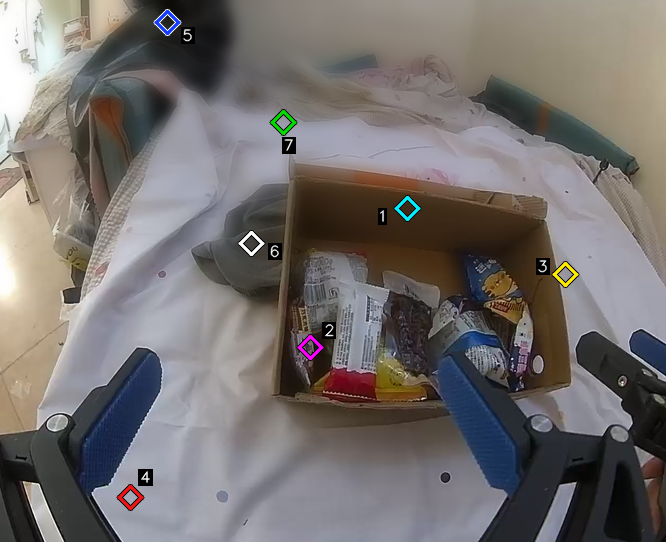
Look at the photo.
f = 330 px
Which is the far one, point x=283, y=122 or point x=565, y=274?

Point x=283, y=122.

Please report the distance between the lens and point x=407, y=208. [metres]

Roughly 0.311 m.

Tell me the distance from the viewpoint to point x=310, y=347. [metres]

Roughly 0.259 m.

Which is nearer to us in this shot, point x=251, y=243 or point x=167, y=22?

Point x=251, y=243.

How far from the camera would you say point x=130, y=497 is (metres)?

Roughly 0.182 m.

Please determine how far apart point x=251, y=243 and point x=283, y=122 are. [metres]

Roughly 0.515 m.

